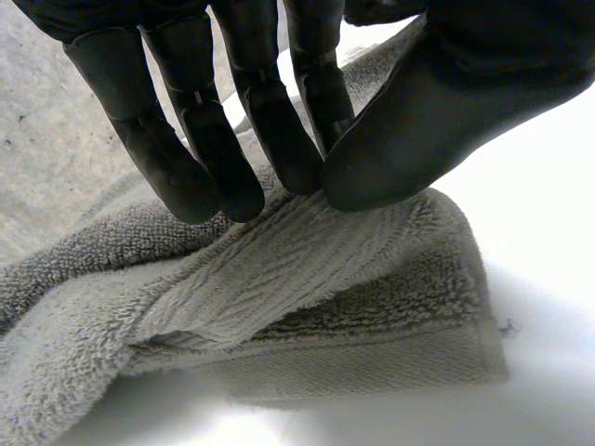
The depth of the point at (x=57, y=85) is 53.8 cm.
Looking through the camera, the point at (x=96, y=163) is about 57.5 cm away.
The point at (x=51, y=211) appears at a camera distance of 53.3 cm.
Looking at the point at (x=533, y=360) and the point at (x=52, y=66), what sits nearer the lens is the point at (x=533, y=360).
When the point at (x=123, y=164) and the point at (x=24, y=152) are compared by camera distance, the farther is the point at (x=123, y=164).
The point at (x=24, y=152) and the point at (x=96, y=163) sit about 9.2 cm from each other.
